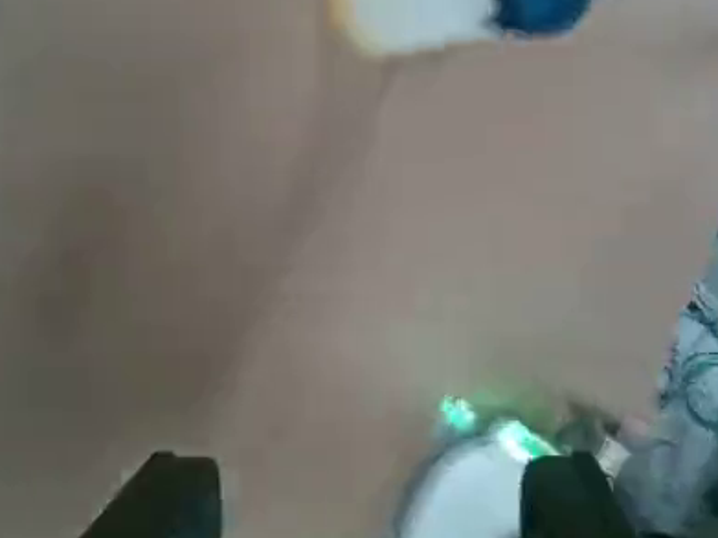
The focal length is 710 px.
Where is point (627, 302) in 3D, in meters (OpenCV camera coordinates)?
(0.275, 0.034, 0.708)

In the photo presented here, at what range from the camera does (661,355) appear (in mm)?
769

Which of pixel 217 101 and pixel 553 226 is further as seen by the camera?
pixel 553 226

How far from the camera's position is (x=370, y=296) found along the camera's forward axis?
1.706 feet

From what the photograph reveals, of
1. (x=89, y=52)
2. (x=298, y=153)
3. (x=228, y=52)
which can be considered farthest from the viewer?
(x=298, y=153)

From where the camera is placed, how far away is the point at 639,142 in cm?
66.4

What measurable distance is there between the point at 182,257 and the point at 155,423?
0.104 m

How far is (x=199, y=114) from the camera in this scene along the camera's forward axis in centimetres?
41.9

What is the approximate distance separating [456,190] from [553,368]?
0.223 meters

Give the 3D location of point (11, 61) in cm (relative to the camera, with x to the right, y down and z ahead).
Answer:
(-17.1, -10.3, 36.1)

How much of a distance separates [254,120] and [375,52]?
0.100 meters

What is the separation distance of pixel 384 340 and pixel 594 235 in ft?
0.817

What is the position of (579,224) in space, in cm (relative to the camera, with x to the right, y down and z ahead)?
(20.3, -4.1, 63.9)

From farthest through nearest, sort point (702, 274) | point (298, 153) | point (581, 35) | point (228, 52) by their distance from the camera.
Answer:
point (702, 274) > point (581, 35) > point (298, 153) > point (228, 52)

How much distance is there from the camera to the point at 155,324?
43.4 centimetres

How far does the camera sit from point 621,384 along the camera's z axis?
736mm

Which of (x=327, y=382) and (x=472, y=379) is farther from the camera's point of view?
(x=472, y=379)

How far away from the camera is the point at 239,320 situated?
0.465m

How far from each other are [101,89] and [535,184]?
1.162 ft

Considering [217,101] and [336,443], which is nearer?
[217,101]

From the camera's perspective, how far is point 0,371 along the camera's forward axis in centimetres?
39.2

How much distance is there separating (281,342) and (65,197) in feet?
0.549

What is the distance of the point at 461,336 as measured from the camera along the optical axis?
22.97 inches
